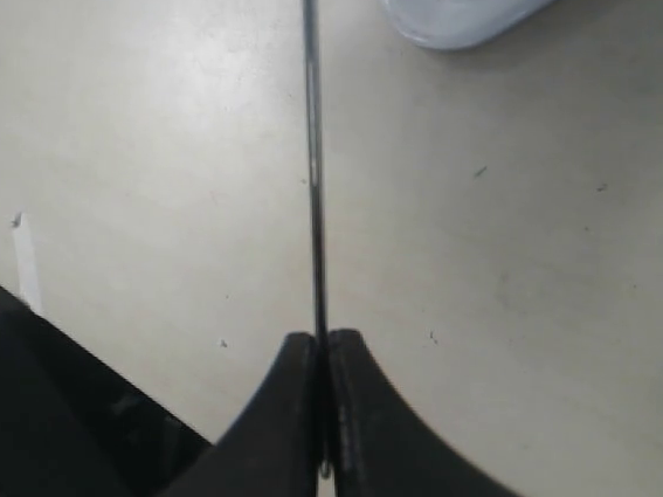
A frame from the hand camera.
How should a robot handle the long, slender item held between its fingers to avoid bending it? Grip it gently but firmly, and avoid pushing sideways on its free end.
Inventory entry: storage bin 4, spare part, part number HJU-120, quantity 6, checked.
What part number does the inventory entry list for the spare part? The part number listed is HJU-120.
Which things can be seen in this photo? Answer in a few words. Thin metallic rod, dark gripper fingers, pale scuffed surface, whitish rounded object, white strip
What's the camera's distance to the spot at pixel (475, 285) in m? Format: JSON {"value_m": 0.213}
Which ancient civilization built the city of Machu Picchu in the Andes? Machu Picchu was built by the Inca civilization.
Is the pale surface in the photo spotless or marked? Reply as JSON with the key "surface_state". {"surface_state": "marked"}
